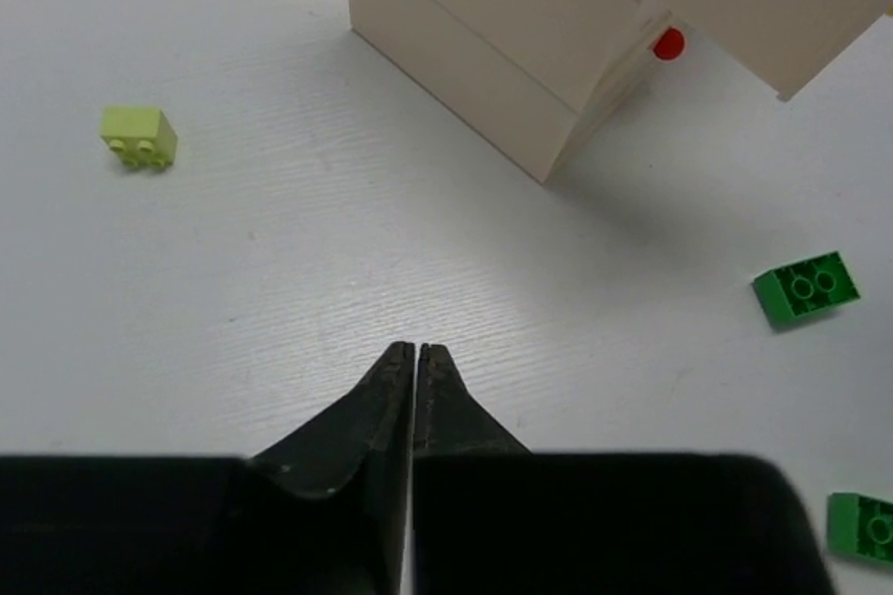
1. What gripper opening do I need for the yellow-green lego?
Approximately 4.0cm.
2. If I'm looking through this camera, how far away is the yellow-green lego?
Approximately 35.1cm.
